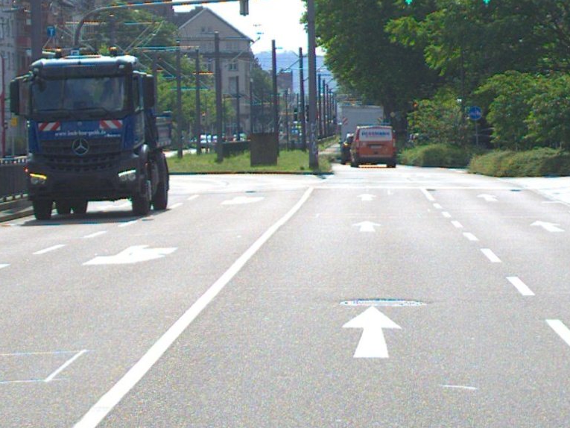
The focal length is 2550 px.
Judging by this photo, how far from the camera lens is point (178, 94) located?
54071 millimetres

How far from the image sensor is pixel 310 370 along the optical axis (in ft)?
56.3

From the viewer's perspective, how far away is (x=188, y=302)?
24.1 m

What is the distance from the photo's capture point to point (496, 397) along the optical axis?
51.4 ft

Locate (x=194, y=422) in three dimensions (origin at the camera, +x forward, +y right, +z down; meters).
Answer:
(14.08, -0.50, 1.14)

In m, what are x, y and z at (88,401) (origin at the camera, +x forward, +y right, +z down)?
(15.48, -1.18, 1.12)

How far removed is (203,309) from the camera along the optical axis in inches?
903

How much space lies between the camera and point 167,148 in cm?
5406

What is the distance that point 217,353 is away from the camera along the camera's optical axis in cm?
1834

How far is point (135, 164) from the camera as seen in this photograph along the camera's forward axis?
53.8m

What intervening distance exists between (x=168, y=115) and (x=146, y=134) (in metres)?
0.67

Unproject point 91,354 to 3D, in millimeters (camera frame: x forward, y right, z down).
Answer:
(18586, -1401, 1013)

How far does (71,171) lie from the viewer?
5400 centimetres
